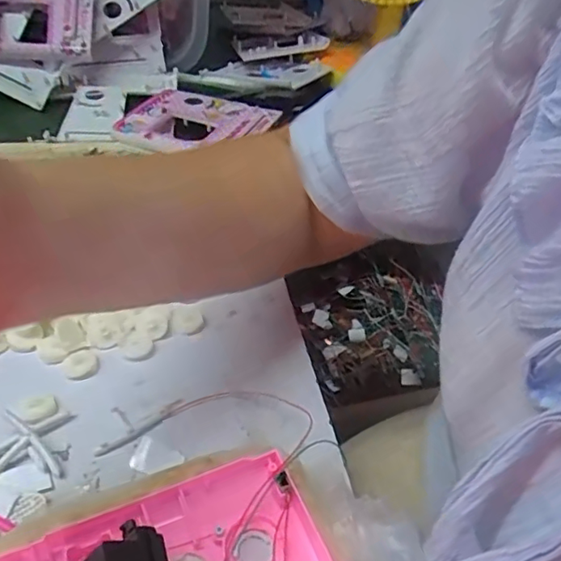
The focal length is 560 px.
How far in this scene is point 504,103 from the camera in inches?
10.29

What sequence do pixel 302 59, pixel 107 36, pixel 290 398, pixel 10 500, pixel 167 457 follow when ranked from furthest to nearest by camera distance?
pixel 302 59 > pixel 107 36 > pixel 290 398 > pixel 167 457 > pixel 10 500

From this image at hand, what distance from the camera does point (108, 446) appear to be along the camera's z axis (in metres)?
0.34

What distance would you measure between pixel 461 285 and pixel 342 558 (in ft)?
0.48

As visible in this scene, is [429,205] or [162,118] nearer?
[429,205]

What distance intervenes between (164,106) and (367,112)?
1.248 feet

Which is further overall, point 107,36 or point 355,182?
point 107,36

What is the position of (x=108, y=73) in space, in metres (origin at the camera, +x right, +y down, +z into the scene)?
(-0.207, -0.249, 0.675)

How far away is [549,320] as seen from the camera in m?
0.24

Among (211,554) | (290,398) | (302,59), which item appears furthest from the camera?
(302,59)

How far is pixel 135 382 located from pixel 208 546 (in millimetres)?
138

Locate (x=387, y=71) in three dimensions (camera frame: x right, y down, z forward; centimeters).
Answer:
(5.5, -10.7, 28.9)

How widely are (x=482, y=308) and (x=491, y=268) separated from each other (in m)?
0.02

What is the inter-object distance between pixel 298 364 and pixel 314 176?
0.14m

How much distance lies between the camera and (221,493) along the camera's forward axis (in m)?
0.29

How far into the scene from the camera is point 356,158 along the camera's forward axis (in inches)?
11.64

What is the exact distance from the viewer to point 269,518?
28.2 centimetres

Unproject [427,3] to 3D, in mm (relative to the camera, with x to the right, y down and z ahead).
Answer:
(75, -142, 287)

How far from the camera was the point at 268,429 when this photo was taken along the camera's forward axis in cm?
36.4

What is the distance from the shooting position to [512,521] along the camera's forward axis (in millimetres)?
253

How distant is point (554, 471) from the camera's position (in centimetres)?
23.4

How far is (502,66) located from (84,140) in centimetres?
44.6
